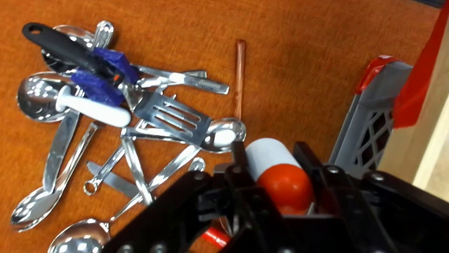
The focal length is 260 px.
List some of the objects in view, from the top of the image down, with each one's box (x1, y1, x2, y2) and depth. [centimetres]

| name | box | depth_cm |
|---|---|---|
| metal spoon | [41, 21, 114, 77] | 32.3 |
| brown wooden stick | [234, 40, 246, 119] | 32.4 |
| blue plastic block | [71, 48, 138, 106] | 29.2 |
| gray plastic basket | [329, 61, 412, 178] | 27.6 |
| white-handled utensil | [56, 85, 131, 128] | 32.4 |
| metal table knife | [42, 110, 80, 193] | 33.8 |
| metal spoon | [11, 122, 103, 232] | 33.3 |
| metal spoon | [47, 157, 205, 253] | 33.2 |
| metal table knife | [87, 161, 140, 198] | 33.9 |

